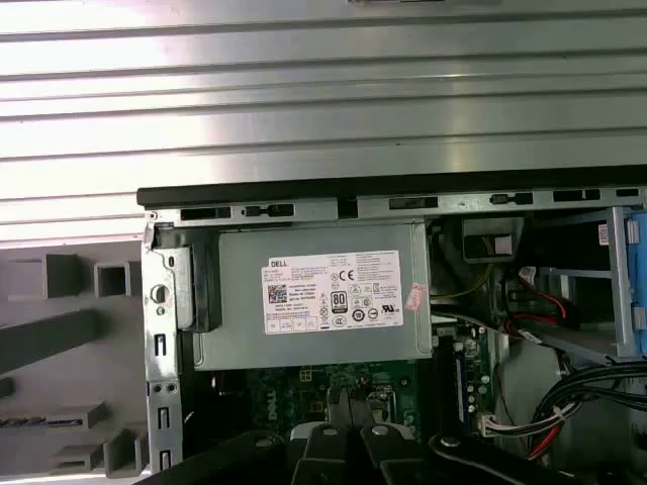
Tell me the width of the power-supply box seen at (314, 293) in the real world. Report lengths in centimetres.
7.6 cm.
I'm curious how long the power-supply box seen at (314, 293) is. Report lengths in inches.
4.5 in.
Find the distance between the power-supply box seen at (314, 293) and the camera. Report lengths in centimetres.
22.4 cm.
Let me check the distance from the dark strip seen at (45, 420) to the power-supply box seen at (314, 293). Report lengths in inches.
11.8 in.
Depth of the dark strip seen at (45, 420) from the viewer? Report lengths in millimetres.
350 mm.
